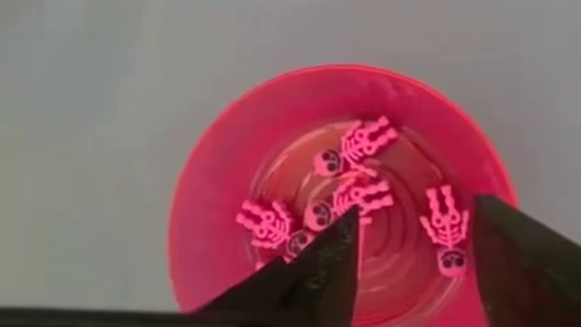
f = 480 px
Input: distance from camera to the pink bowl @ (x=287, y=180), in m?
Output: Looks like 0.201 meters.
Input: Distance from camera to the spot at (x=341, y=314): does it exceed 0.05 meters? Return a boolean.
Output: True
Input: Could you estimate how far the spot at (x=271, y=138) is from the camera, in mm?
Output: It's about 192 millimeters away.
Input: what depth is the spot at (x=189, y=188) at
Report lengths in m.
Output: I'd estimate 0.172 meters.
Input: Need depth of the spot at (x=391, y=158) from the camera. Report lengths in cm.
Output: Close to 19.0 centimeters.
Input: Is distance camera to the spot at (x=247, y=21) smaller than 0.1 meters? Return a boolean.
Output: False
